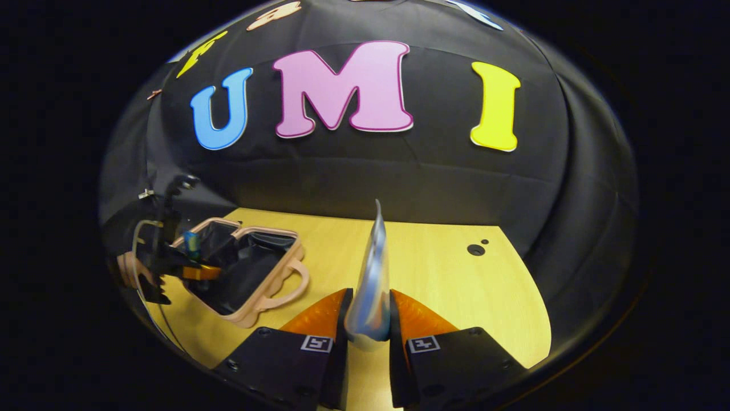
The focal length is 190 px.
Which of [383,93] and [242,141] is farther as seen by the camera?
[242,141]

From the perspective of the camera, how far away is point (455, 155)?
0.414 meters

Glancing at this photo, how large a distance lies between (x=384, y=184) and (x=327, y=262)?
28.6cm

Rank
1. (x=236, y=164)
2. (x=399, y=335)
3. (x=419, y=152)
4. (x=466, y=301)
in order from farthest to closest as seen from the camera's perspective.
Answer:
(x=236, y=164) > (x=419, y=152) > (x=466, y=301) > (x=399, y=335)

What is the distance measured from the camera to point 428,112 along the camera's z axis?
1.170 ft

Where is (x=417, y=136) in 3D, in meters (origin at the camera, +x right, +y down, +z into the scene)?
(0.124, -0.204, 0.398)

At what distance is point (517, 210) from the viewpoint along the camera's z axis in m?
0.480

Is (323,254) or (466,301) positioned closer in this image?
(466,301)

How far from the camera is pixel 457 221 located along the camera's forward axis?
55.3 cm

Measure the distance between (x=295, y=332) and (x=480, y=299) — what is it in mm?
388

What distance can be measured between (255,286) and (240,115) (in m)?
0.538

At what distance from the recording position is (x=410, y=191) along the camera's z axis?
0.507 meters

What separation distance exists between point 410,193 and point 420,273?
0.826ft

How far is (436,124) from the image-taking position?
371 mm

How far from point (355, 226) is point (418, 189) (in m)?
0.243

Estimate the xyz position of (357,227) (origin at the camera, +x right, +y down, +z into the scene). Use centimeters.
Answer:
(-2.9, 6.1, 58.5)

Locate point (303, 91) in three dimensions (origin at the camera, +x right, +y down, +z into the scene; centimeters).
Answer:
(-15.7, -33.7, 33.9)

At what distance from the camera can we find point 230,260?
1.283 ft

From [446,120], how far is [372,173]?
0.254 m

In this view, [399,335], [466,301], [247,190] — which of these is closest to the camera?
[399,335]

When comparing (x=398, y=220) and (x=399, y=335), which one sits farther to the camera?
(x=398, y=220)

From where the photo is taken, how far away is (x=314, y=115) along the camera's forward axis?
0.384 m

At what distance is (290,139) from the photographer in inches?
17.04
